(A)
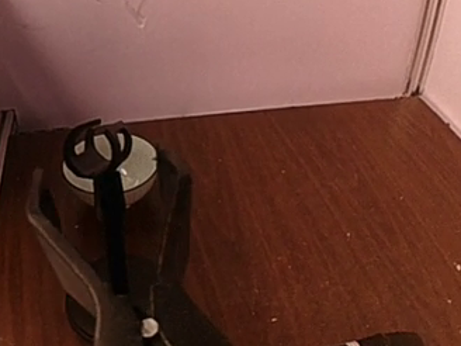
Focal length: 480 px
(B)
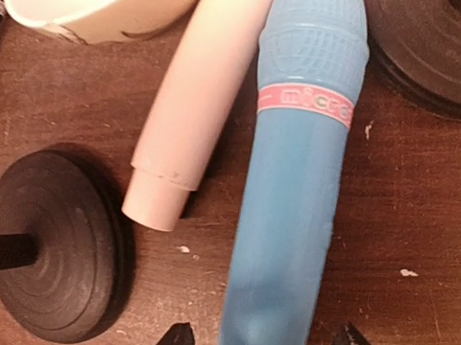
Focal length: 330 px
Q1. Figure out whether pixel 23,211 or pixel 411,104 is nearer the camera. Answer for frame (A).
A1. Pixel 23,211.

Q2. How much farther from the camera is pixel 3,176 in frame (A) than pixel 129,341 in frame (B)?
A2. 43.4 cm.

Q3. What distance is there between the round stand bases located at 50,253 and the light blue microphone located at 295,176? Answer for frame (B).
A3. 12.6 cm.

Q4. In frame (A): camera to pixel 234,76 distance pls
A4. 76.7 cm.

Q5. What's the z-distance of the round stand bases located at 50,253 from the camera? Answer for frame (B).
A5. 14.4 cm.

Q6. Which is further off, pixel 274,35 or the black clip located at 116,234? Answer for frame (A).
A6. Pixel 274,35.

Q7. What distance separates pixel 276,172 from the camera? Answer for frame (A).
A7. 63.3 cm.

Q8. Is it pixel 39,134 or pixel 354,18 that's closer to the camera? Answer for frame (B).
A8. Pixel 354,18.

